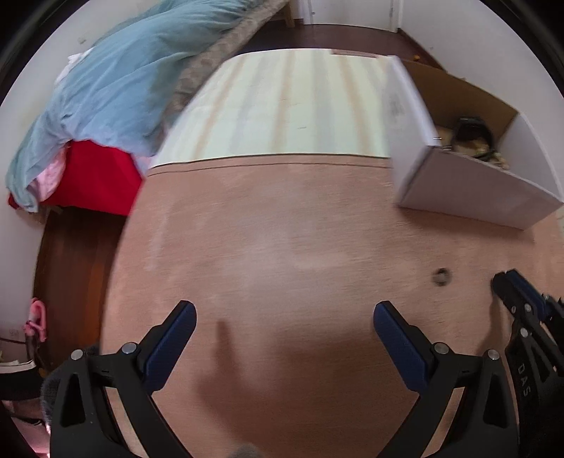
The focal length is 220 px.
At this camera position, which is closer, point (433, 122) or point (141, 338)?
point (141, 338)

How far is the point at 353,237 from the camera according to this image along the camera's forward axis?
0.483 ft

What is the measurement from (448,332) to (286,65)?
362 millimetres

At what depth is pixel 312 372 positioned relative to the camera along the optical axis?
12.1 centimetres

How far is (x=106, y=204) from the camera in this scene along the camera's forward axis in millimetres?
459

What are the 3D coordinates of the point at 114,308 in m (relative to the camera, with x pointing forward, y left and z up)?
(0.153, 0.162, -0.066)

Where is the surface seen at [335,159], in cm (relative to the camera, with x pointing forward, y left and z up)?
(17.1, -4.4, 6.8)

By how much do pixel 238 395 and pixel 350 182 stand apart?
18.1 centimetres

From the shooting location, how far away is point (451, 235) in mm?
136

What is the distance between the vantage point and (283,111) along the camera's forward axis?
20.0 cm

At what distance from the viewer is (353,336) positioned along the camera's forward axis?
4.94 inches

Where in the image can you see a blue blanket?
[106, 88]

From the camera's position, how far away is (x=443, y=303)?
12.1 centimetres

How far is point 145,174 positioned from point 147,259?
24.9cm

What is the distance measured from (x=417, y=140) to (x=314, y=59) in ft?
0.841

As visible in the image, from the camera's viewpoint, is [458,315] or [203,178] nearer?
[458,315]

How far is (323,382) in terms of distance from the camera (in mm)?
118

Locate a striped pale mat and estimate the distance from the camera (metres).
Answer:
(293, 106), 0.202 metres

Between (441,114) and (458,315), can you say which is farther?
(441,114)
